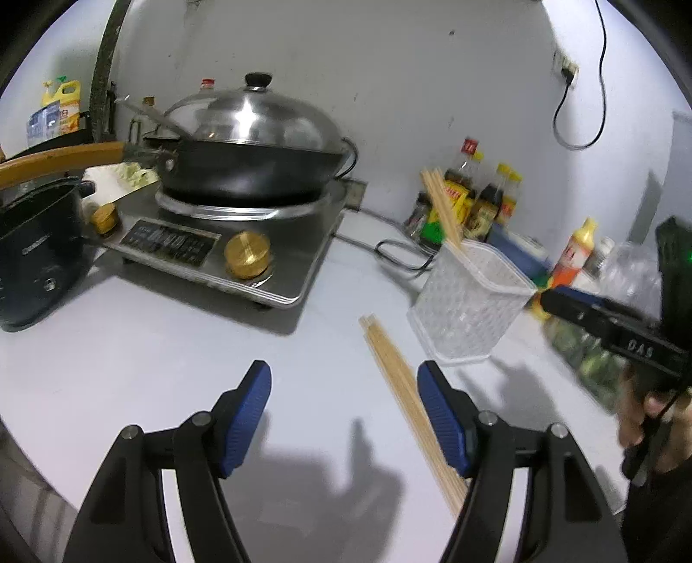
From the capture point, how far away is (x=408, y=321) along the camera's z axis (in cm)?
34.2

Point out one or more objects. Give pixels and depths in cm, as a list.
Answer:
- white perforated basket (471,303): 24.2 cm

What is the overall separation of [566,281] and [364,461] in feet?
1.591

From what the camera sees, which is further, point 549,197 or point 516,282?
point 549,197

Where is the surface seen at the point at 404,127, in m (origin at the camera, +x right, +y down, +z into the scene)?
(0.145, -0.389, 0.519)

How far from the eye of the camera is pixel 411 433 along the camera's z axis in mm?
213

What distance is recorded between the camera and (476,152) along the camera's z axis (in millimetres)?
475

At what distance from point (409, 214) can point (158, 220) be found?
56.4 cm

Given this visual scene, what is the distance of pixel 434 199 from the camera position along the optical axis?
27.1 cm

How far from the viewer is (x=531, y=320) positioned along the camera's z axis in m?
0.436

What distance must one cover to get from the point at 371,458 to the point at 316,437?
49 millimetres

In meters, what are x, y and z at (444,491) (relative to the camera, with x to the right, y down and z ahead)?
(0.086, 0.166, 0.167)

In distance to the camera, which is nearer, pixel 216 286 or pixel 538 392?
pixel 216 286

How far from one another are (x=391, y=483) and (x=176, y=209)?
0.367 meters

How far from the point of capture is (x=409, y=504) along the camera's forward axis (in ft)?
0.516

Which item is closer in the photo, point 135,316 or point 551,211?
point 135,316

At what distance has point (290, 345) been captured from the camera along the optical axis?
267 millimetres

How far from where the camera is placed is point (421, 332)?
0.319 metres
